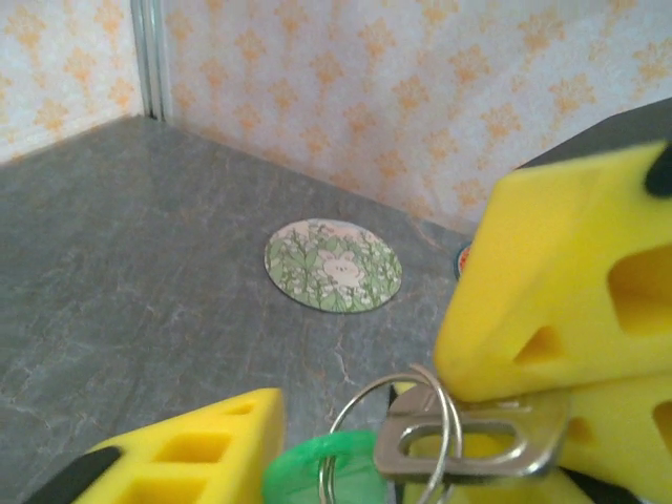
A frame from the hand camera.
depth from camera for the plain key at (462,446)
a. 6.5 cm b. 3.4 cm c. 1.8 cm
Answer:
a
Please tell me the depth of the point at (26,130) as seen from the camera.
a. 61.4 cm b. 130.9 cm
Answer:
a
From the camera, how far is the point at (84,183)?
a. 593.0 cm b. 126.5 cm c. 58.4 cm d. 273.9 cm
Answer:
c
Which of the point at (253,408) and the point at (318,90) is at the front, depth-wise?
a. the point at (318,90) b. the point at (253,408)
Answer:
b
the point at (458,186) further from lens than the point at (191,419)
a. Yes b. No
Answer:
a
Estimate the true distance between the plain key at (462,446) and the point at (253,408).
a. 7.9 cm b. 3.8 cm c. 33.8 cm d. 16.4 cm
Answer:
b
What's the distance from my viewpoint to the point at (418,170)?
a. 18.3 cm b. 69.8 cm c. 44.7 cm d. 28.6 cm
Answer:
b
